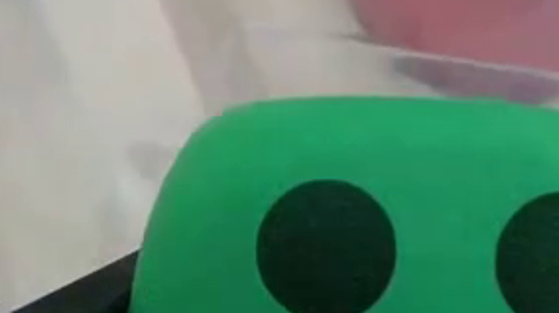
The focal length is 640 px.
> In the actual world, pixel <130, 195> is how far from pixel <24, 69>? Reply in plain English.
That's roughly 65 mm.
> Which has the larger depth value, pixel <426, 174> or pixel <24, 69>? Reply in plain English.
It's pixel <24, 69>.
> Looking at this photo, what's the depth of pixel <288, 292>? Reply in plain English.
About 70 mm from the camera.
